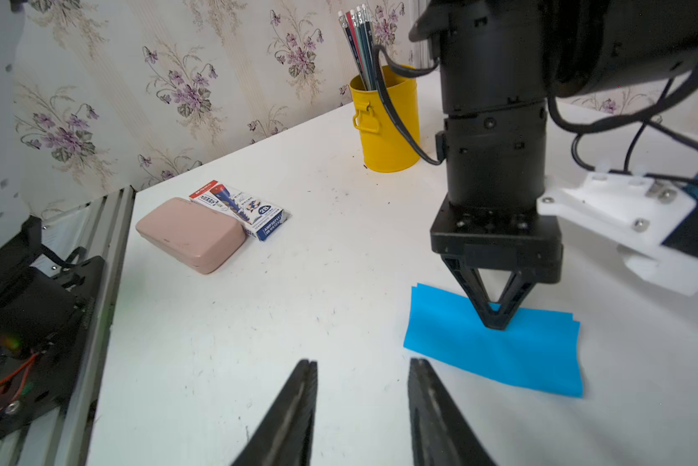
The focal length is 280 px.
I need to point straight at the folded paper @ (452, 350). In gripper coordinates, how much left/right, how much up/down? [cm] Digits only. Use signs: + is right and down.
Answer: +7.4, +10.4
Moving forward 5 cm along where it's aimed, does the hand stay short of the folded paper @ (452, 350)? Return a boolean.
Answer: true
